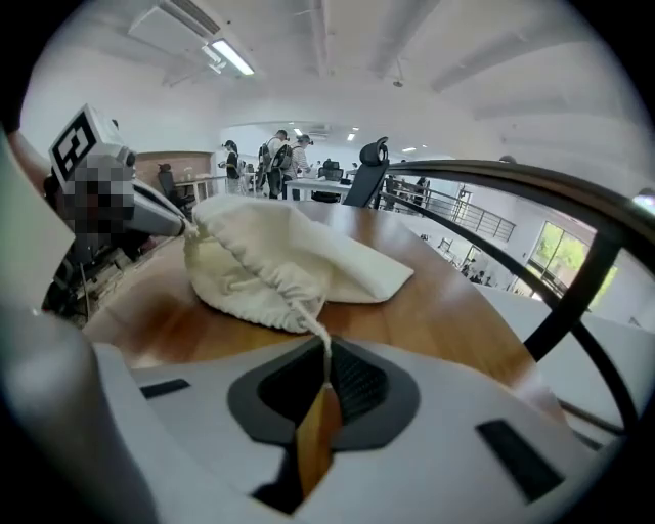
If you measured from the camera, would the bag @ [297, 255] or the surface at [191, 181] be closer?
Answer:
The bag @ [297, 255].
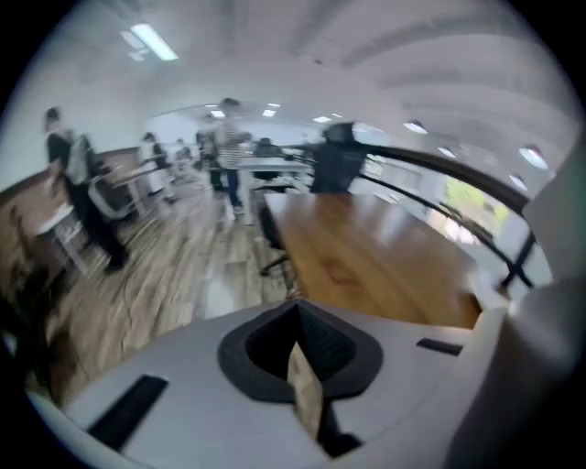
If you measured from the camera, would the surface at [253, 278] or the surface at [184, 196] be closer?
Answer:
The surface at [253, 278].
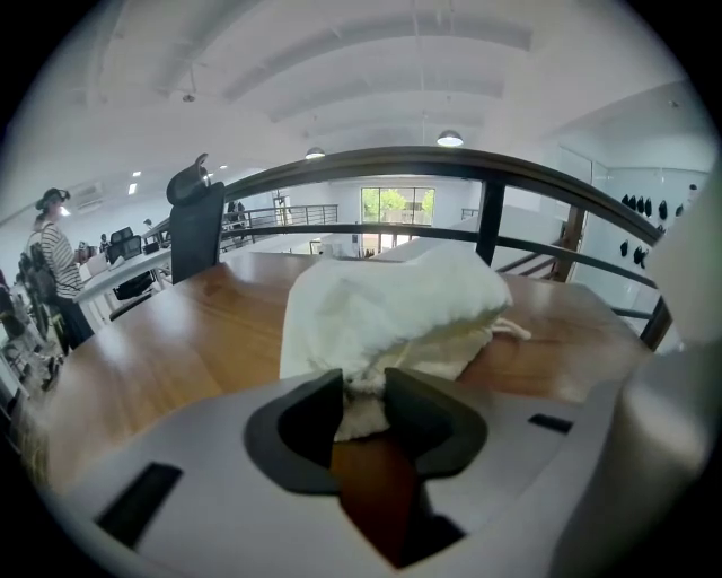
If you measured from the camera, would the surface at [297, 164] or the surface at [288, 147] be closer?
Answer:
The surface at [297, 164].
